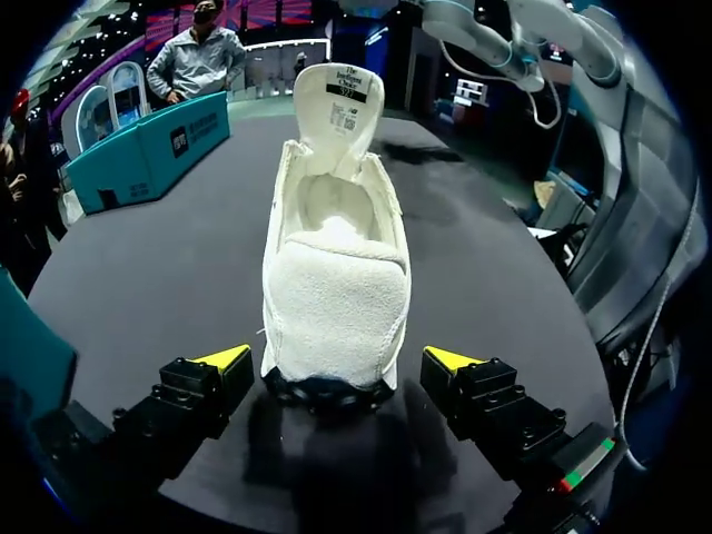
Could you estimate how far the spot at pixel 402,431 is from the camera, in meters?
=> 0.125 m
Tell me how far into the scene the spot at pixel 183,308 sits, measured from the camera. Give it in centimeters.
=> 17.5 cm
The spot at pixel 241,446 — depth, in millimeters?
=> 108 mm
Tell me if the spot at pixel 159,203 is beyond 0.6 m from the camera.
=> No
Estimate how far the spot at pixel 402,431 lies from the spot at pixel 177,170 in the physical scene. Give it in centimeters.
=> 51.0 cm
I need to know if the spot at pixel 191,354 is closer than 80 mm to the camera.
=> No
